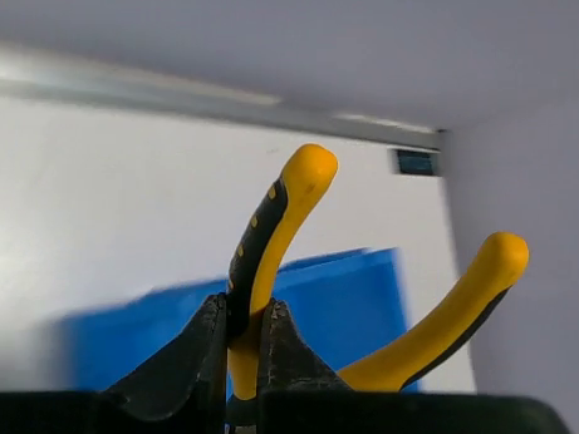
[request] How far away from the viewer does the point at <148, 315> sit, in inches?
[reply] It's roughly 11.8 inches from the lens.
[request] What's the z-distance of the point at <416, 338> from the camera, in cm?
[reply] Close to 14.5 centimetres.
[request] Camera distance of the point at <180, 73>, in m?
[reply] Maybe 0.420 metres.
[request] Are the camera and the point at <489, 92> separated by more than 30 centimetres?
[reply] Yes
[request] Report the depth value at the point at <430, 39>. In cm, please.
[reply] Looks like 43.6 centimetres.
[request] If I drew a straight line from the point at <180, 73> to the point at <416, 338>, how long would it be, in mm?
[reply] Just about 341 millimetres.
